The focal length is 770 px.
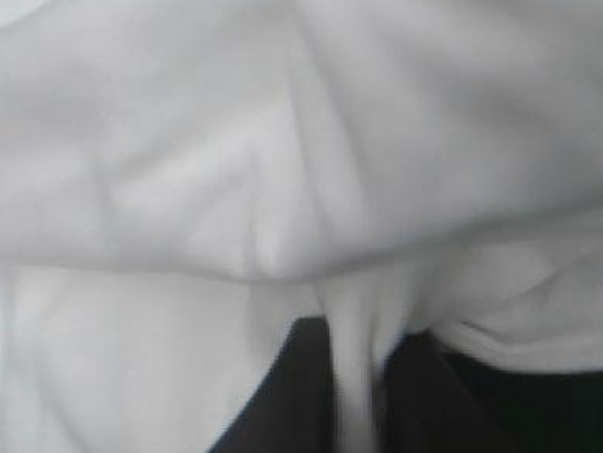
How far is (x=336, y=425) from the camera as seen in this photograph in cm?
10.0

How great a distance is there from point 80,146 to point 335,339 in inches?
3.90

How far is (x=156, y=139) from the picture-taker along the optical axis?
0.17 metres

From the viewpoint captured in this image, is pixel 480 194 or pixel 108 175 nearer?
pixel 480 194

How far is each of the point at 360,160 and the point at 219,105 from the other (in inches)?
1.66

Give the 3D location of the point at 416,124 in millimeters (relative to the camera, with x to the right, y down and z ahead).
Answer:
(19, -17, 129)

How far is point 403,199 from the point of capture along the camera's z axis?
130 millimetres

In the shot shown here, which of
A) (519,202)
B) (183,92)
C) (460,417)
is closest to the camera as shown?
(460,417)

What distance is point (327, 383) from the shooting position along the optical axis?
0.323 feet

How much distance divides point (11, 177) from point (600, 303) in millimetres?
141

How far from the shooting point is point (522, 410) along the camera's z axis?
150 millimetres

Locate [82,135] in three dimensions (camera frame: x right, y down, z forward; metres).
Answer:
(-0.050, -0.021, 0.180)

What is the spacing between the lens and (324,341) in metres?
0.11

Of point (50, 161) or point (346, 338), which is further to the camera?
point (50, 161)

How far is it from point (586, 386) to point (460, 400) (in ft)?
0.20

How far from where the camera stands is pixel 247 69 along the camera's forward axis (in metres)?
0.16

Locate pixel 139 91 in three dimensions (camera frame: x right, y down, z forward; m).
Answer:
(-0.035, -0.030, 0.170)

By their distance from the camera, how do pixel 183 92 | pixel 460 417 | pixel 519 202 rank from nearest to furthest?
1. pixel 460 417
2. pixel 519 202
3. pixel 183 92

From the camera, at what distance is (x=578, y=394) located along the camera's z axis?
0.14 metres

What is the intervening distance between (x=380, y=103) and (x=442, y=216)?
2.2 cm

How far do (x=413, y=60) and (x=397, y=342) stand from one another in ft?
0.16

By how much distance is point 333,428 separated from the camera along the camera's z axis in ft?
0.33

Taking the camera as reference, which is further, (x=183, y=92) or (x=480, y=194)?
(x=183, y=92)
